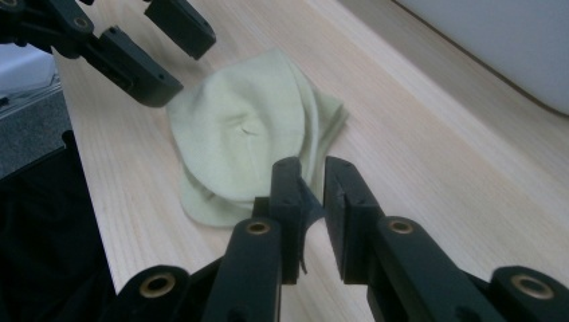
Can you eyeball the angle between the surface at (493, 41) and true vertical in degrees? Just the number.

7

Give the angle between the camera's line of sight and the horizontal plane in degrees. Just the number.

61

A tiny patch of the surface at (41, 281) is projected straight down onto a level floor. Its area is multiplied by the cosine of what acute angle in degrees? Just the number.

30

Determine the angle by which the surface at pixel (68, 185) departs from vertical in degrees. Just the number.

86

